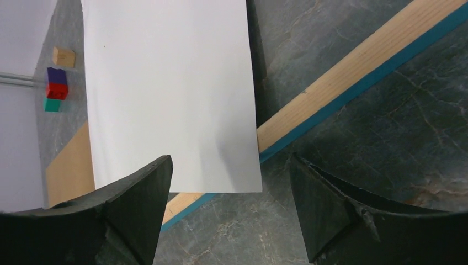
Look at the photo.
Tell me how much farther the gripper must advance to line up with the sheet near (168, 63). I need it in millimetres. approx. 115 mm
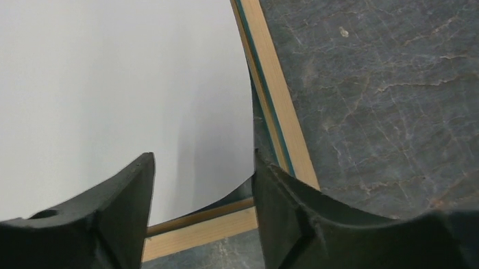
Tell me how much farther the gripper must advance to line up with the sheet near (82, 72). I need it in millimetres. approx. 97 mm
